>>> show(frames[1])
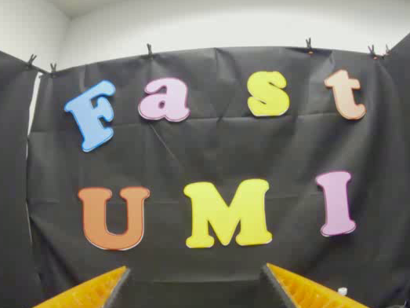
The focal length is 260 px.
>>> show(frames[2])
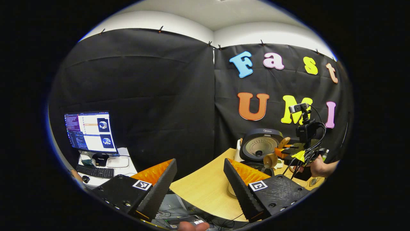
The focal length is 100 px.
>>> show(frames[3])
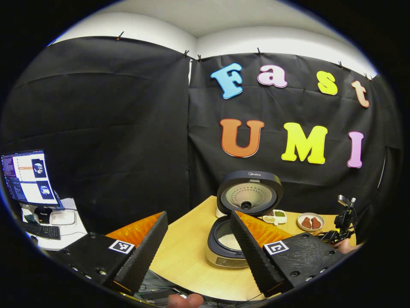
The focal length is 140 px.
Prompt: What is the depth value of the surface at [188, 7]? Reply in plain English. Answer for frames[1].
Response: Seen from the camera, the surface at [188, 7] lies at a depth of 1743 millimeters.

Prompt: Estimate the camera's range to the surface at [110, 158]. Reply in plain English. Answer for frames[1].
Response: The surface at [110, 158] has a depth from the camera of 1065 millimeters.

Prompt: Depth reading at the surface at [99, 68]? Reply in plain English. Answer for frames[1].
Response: Seen from the camera, the surface at [99, 68] lies at a depth of 1139 millimeters.

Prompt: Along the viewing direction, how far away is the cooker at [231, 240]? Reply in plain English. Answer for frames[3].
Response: The camera is separated from the cooker at [231, 240] by 415 millimeters.

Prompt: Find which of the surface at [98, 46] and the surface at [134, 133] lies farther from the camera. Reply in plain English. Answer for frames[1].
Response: Depth comparison of the surface at [98, 46] and the surface at [134, 133]: the farther is the surface at [98, 46].

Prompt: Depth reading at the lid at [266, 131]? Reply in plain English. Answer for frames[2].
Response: The photo places the lid at [266, 131] at a depth of 369 millimeters.

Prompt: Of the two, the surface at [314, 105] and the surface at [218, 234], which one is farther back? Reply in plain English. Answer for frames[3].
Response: Measured from the camera, the farther of the surface at [314, 105] and the surface at [218, 234] is the surface at [314, 105].

